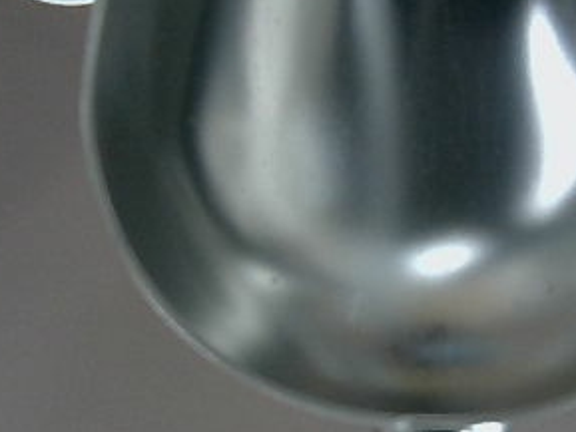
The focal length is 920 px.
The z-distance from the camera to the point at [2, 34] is 12.3 inches.
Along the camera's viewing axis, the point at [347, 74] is 5.2 inches out.
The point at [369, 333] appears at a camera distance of 5.0 inches.
